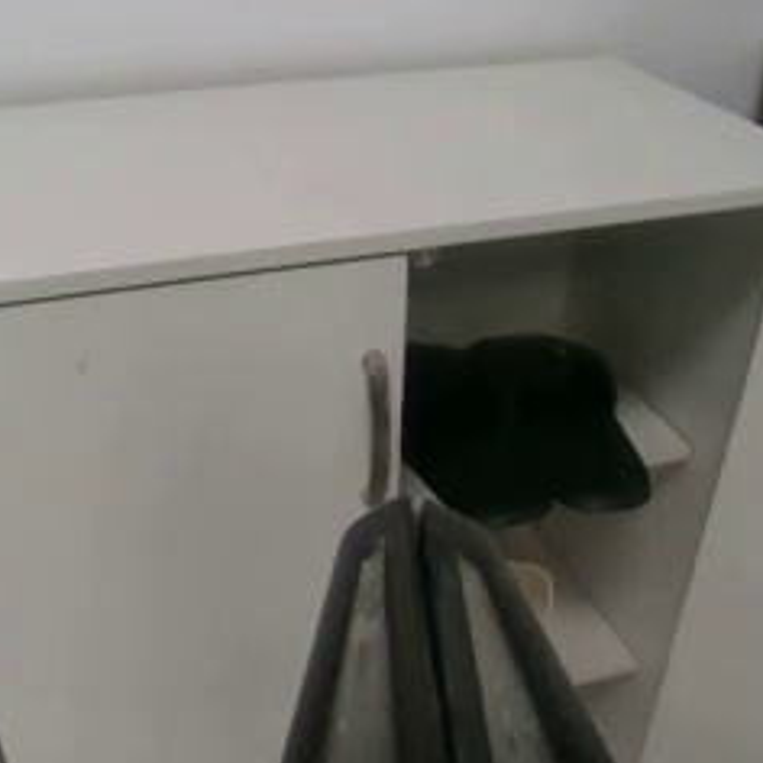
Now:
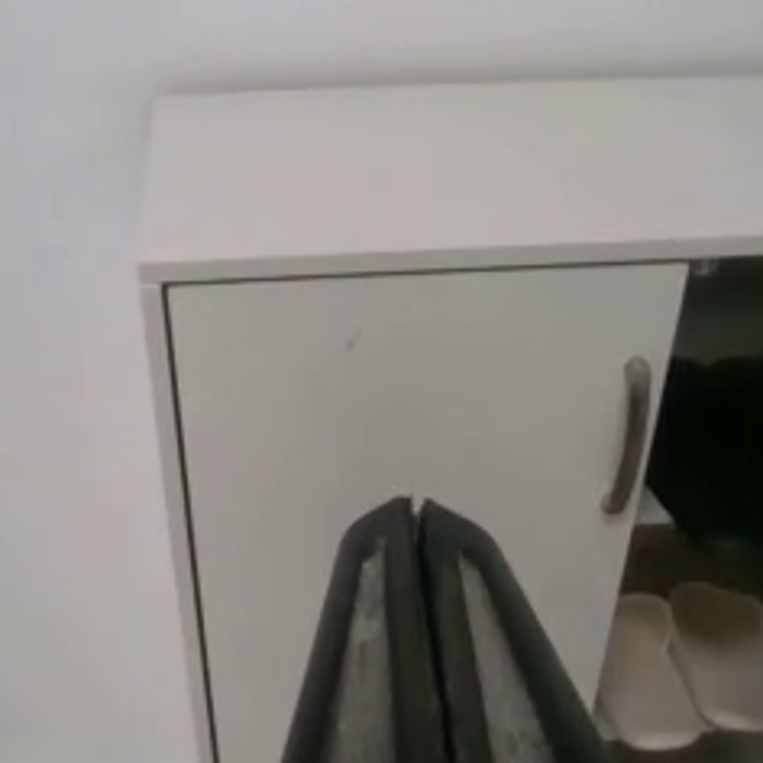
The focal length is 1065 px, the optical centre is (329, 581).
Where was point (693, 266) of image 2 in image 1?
[413, 258]
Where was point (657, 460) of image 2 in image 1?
[409, 447]
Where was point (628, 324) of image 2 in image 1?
[359, 320]
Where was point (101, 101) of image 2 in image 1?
out of view
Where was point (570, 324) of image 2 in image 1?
[302, 324]
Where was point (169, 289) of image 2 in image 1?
out of view
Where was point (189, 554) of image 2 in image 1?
out of view
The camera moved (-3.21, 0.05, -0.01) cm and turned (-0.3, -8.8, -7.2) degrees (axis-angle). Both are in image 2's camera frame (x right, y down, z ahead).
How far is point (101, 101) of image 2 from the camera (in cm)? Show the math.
In image 1: out of view, so can't triangulate
Depth: about 64.3 cm
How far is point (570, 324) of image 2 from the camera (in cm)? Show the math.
In image 1: (302, 324)
Lens distortion: small
With the camera's turn undone = (302, 324) rotated by (0.3, 8.8, 7.2) degrees = (499, 324)
Parallax in x = 499 - 570 = -71 px
Pixels from centre = 499 - 329 = 170 px
Depth = (focal length * move right - pixels from centre * move ahead) / parallax = (1065 * (-3.21) - 170 * (-0.01)) / (-71) = (-3418.65 - (-1.7)) / (-71) = -3416.95 / (-71) = 48.1 cm
